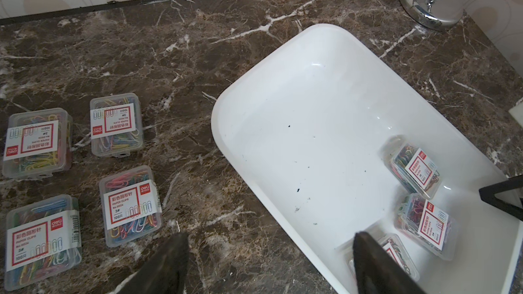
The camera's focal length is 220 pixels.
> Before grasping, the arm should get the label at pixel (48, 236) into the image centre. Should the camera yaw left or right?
left
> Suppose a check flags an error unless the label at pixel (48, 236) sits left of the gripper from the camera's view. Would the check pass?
yes
